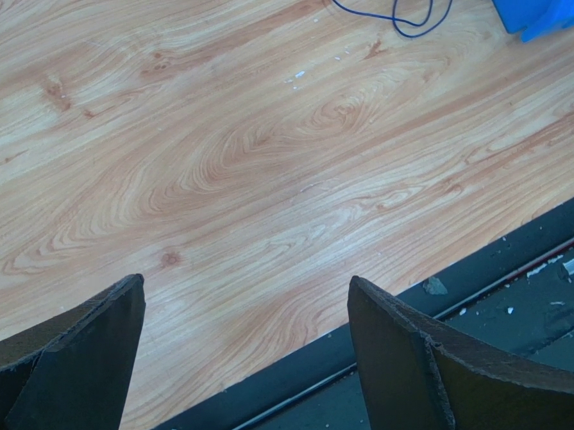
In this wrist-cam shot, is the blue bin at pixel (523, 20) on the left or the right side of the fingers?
To line up with the blue bin at pixel (523, 20), the gripper must shift right.
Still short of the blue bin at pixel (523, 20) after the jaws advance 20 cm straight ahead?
Yes.
